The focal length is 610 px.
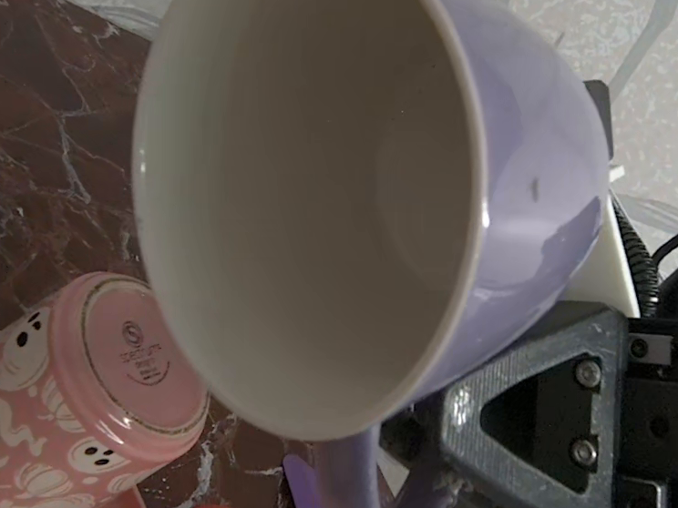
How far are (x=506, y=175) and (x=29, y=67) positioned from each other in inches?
21.49

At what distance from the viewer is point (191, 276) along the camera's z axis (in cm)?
13.8

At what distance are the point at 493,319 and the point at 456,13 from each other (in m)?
0.046

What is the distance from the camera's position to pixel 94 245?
0.499 metres

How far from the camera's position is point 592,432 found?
176 mm

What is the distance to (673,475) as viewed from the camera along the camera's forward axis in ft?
0.582

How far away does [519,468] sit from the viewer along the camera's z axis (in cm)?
15.7

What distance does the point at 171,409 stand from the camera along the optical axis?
285mm

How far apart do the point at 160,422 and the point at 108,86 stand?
44.9cm

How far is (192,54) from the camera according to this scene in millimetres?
127

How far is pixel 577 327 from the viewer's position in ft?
0.578

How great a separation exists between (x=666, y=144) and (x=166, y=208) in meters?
0.684

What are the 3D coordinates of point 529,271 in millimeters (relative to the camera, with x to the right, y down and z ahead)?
(33, 3, 102)

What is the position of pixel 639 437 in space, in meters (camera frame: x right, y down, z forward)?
(0.096, 0.054, 0.186)

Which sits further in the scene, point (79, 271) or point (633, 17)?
point (633, 17)

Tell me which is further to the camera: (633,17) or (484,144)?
(633,17)

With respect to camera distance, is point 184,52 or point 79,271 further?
point 79,271

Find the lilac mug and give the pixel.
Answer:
[307, 170]
